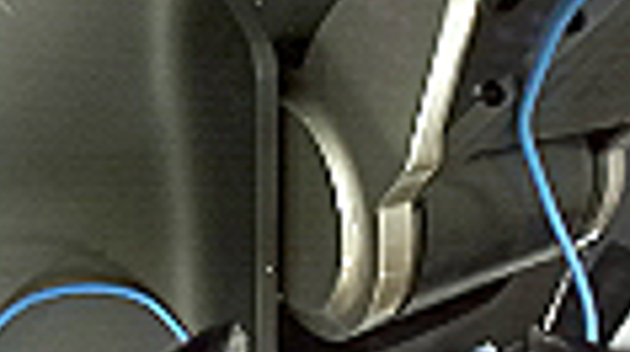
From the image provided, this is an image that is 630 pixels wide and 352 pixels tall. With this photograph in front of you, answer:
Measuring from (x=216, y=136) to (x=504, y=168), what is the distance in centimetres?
13.0

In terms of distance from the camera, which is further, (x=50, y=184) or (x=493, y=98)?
(x=50, y=184)

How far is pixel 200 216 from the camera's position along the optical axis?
0.23 m

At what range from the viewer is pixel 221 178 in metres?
0.22

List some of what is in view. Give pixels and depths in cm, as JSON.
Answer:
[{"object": "raised rib", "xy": [258, 168], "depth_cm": 21.0}]

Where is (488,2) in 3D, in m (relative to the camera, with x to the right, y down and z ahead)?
(0.056, -0.056, 0.156)

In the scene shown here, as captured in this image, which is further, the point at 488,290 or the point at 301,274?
the point at 488,290

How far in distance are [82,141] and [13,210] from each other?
4.0 cm

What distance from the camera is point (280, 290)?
238mm

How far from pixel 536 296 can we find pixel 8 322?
0.38 metres

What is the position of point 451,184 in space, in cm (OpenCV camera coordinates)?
(5.6, 0.3, 20.1)

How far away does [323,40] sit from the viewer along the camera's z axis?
199 mm

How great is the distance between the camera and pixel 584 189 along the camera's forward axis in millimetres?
247

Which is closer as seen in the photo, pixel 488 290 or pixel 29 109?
pixel 29 109

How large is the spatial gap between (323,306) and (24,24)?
17.2 centimetres

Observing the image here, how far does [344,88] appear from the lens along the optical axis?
0.19 m

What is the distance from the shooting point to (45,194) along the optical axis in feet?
0.66

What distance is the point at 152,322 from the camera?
0.23 m
